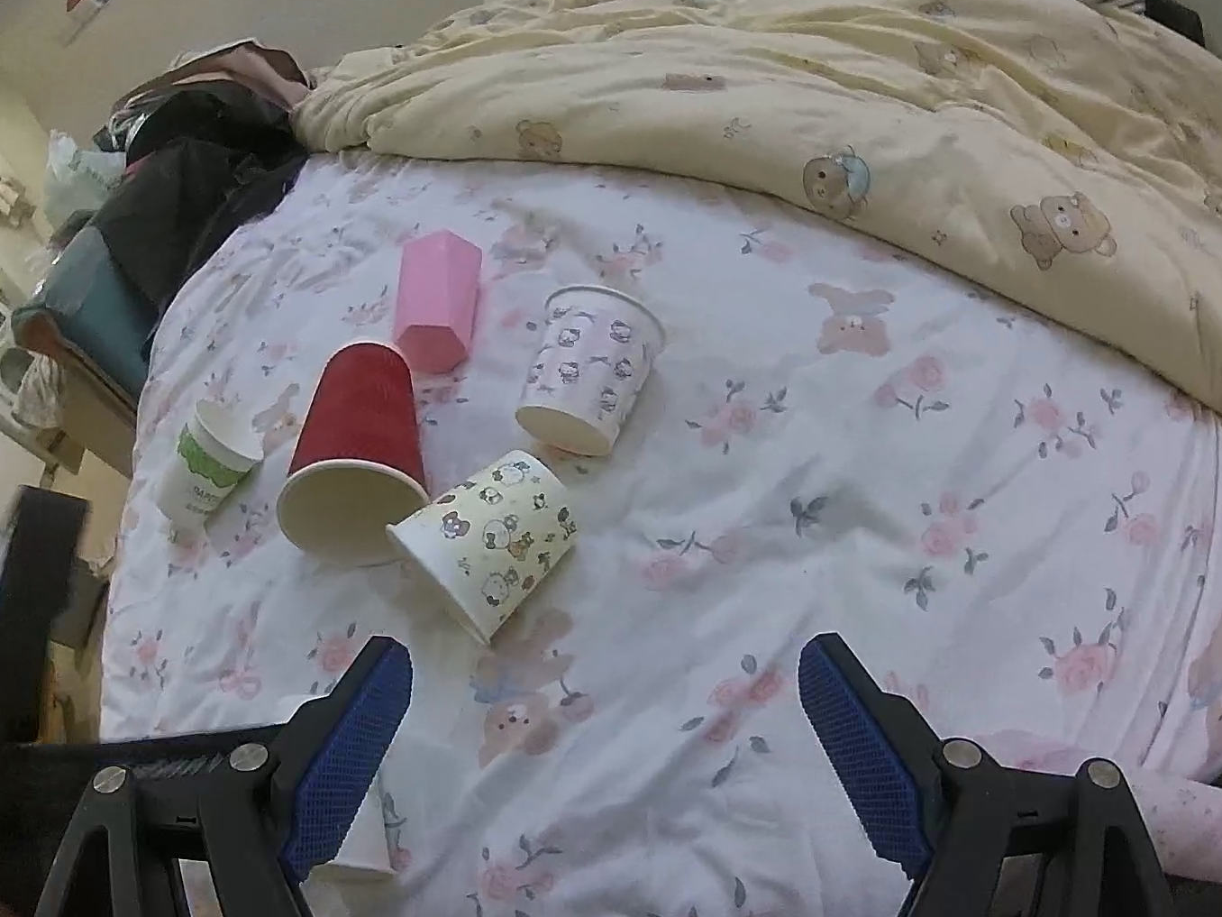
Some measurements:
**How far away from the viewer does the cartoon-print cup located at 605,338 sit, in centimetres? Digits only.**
27

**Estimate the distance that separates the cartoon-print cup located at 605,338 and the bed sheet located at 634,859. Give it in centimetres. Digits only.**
24

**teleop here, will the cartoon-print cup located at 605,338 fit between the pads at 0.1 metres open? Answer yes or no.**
yes

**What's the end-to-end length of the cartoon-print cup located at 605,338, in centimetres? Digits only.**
9

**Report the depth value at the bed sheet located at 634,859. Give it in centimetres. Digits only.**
19

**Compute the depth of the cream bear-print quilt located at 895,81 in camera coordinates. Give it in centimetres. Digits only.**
34

